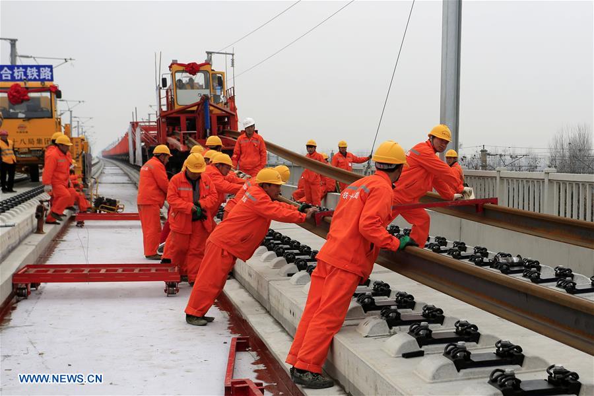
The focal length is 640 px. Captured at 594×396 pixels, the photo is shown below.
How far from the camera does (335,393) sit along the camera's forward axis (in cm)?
445

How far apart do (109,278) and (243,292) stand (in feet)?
5.20

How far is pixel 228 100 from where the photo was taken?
19312mm

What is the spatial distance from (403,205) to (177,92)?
13.9 meters

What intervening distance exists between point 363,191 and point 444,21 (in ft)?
24.7

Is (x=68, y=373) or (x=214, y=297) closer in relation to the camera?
(x=68, y=373)

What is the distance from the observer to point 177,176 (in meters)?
8.24

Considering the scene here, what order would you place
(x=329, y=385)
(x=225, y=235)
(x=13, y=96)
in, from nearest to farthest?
(x=329, y=385) → (x=225, y=235) → (x=13, y=96)

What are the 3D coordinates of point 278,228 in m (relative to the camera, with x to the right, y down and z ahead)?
(-0.33, 0.54, 11.19)

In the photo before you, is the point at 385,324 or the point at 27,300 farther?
the point at 27,300

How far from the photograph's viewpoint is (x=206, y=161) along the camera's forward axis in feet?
37.9

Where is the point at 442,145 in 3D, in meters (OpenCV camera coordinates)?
(1.72, -0.62, 7.57)

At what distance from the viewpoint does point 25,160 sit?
20.8 metres

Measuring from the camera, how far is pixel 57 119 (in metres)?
20.9

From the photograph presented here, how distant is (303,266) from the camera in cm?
693

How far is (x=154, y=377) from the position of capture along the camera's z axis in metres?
4.97

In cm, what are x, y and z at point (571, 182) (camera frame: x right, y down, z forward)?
(371, -21, 866)

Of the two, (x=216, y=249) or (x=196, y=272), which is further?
(x=196, y=272)

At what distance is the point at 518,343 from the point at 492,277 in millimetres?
912

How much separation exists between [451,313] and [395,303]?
0.51 meters

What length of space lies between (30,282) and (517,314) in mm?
5589

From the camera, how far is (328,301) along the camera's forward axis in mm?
4508

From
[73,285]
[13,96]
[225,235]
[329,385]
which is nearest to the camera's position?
[329,385]
